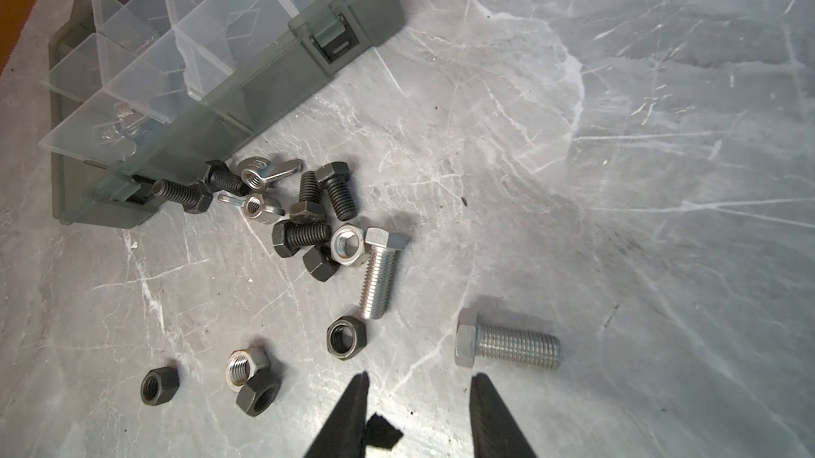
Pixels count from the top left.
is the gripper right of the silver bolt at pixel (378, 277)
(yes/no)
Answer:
yes
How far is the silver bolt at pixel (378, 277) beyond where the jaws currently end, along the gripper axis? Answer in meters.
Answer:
0.081 m
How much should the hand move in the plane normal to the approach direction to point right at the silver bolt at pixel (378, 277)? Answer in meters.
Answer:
0.022 m left and 0.021 m down
